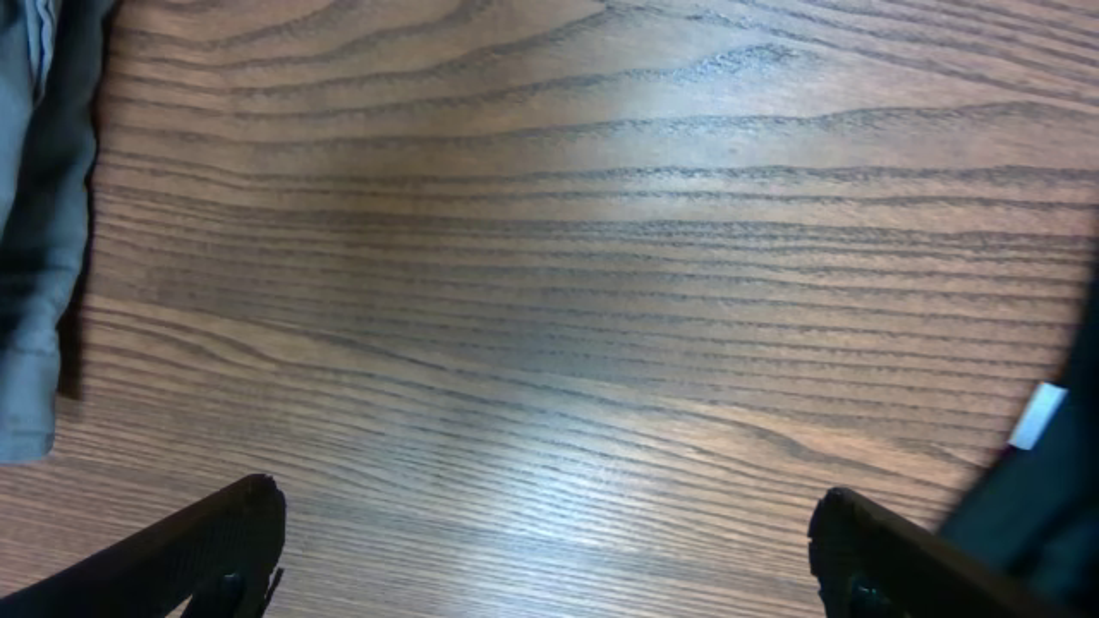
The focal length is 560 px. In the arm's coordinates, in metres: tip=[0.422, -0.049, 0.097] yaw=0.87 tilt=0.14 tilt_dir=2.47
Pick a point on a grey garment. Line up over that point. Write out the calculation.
Grey garment: at (52, 35)
Where the gripper would land: (551, 316)
Offset right in the image ≈ -0.121 m
Offset up in the image ≈ 0.082 m
Image right, in the arm's axes = (cos(yaw), sin(yaw)) = (cos(0.87), sin(0.87)) = (0.645, 0.764)
Image up, in the arm's axes = (-sin(yaw), cos(yaw)) = (-0.764, 0.645)
Move = offset right * image right + offset up * image up = -0.121 * (0.645, 0.764) + 0.082 * (-0.764, 0.645) = (-0.141, -0.040) m
Goal = tip + move = (0.422, -0.049) + (-0.141, -0.040) = (0.281, -0.089) m
Distance to move = sqrt((-0.141)^2 + (-0.040)^2) = 0.147 m
Lined up before moving (within 0.02 m)? 0.147 >= 0.02, so no
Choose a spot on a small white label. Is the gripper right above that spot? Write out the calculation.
Small white label: at (1048, 395)
Where the gripper would land: (551, 316)
Offset right in the image ≈ 0.181 m
Offset up in the image ≈ -0.028 m
Image right, in the arm's axes = (cos(yaw), sin(yaw)) = (cos(0.87), sin(0.87)) = (0.645, 0.764)
Image up, in the arm's axes = (-sin(yaw), cos(yaw)) = (-0.764, 0.645)
Move = offset right * image right + offset up * image up = 0.181 * (0.645, 0.764) + (-0.028) * (-0.764, 0.645) = (0.138, 0.120) m
Goal = tip + move = (0.422, -0.049) + (0.138, 0.120) = (0.560, 0.071) m
Distance to move = sqrt(0.138^2 + 0.120^2) = 0.183 m
Lined up (within 0.02 m)? 0.183 >= 0.02, so no
